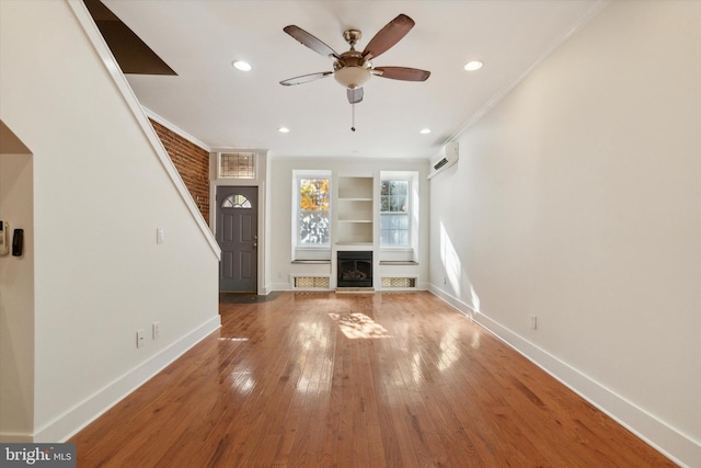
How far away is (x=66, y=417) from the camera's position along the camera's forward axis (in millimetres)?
1594

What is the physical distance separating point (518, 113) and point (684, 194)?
172 cm

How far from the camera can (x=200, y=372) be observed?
2404mm

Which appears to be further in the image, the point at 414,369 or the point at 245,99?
the point at 245,99

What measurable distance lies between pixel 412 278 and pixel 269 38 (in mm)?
4941

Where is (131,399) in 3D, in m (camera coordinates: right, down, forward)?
(-1.49, 1.13, 2.00)

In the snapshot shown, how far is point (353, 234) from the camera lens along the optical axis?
21.0 ft

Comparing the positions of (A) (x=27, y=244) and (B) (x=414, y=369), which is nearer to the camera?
(A) (x=27, y=244)

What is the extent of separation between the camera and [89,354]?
177 cm

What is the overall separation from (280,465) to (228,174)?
520cm

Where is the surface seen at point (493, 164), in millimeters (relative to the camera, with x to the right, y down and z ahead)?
(1621, -782, 3328)

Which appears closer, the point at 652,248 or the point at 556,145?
the point at 652,248

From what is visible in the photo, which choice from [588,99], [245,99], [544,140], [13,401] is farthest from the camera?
[245,99]

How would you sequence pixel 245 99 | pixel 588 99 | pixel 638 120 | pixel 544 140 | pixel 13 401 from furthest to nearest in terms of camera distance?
pixel 245 99, pixel 544 140, pixel 588 99, pixel 638 120, pixel 13 401

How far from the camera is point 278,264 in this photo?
596cm

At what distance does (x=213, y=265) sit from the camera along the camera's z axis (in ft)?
11.4

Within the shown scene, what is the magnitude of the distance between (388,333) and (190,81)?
3.43 meters

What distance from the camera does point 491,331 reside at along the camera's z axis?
3371mm

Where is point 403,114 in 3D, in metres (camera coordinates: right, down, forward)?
(0.68, -1.52, 3.74)

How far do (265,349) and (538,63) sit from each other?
11.9 ft

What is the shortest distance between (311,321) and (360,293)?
81.8 inches

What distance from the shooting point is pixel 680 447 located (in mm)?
1446

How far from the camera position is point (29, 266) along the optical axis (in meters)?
1.44
